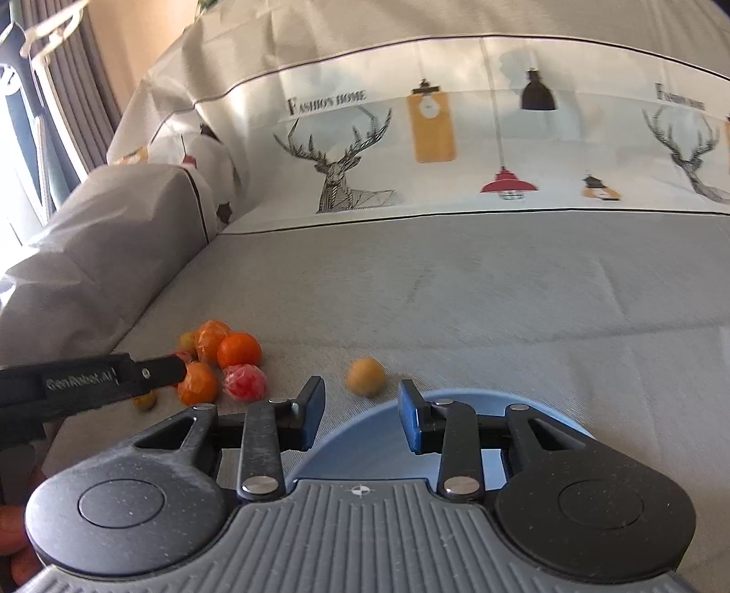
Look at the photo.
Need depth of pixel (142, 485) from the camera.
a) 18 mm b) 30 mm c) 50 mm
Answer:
c
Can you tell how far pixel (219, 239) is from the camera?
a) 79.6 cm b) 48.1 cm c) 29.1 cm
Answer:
b
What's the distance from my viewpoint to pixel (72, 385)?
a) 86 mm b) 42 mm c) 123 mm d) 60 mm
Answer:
c
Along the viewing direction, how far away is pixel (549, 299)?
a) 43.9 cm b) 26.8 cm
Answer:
b
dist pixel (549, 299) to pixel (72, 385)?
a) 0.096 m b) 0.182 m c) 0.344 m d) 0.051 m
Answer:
c
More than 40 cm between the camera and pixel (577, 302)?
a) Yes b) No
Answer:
b
